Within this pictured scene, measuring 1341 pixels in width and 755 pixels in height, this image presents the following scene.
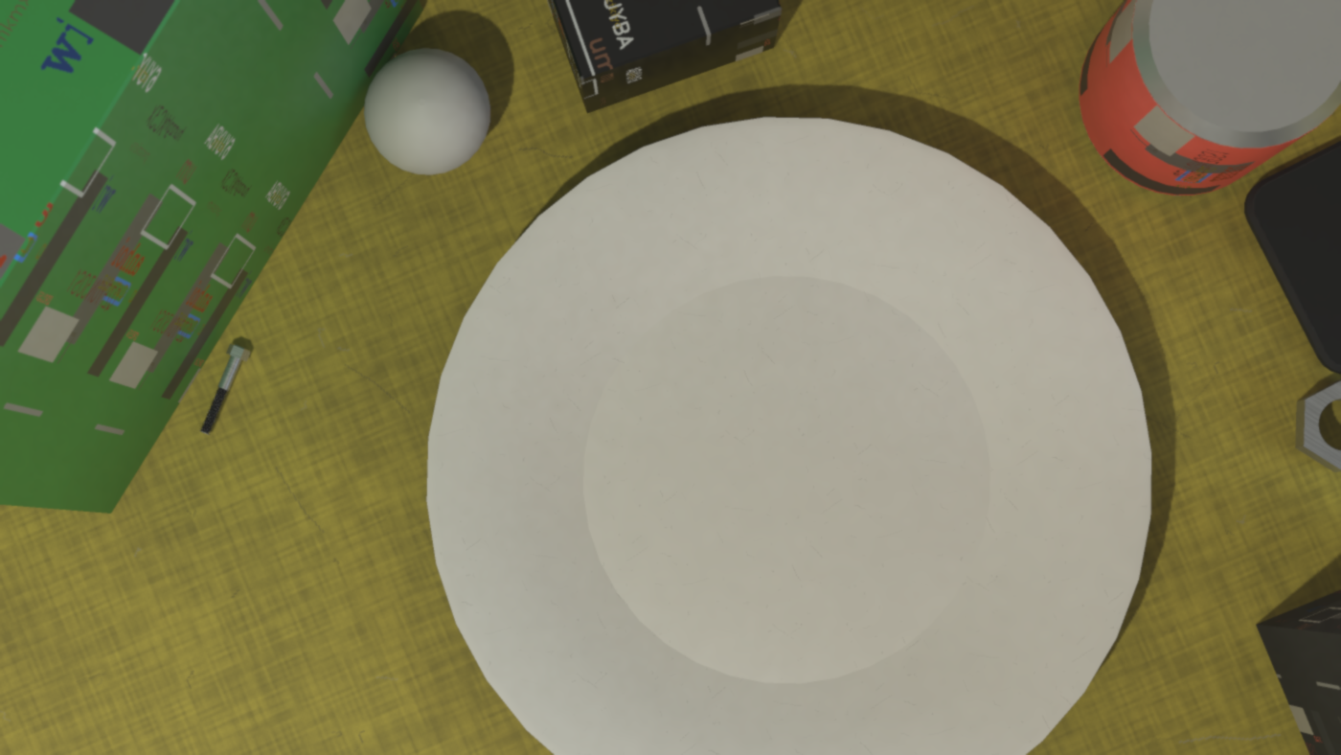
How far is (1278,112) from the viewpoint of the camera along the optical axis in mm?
857

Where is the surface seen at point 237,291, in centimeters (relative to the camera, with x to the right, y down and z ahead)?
(-13.7, -2.7, 95.6)

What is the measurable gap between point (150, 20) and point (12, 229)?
0.185 feet

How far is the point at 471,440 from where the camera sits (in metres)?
0.955

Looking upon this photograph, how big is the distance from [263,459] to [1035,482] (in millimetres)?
247

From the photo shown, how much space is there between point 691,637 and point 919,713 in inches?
2.99

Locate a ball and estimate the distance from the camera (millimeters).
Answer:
(427, 111), 940 millimeters

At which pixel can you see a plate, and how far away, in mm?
[788, 457], 969 mm

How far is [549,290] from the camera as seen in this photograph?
0.960 metres

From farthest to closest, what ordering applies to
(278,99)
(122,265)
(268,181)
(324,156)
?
(324,156), (268,181), (278,99), (122,265)

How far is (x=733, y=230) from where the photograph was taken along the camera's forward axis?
3.176 feet

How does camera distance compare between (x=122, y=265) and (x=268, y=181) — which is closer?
(x=122, y=265)

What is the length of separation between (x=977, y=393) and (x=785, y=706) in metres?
0.117

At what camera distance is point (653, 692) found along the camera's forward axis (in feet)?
3.148

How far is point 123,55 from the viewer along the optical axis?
0.685 metres

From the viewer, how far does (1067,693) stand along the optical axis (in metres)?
0.946

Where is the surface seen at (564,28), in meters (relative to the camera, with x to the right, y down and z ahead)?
(-0.032, -0.105, 0.910)

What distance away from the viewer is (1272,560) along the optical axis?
0.971 metres

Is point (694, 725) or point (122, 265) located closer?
point (122, 265)
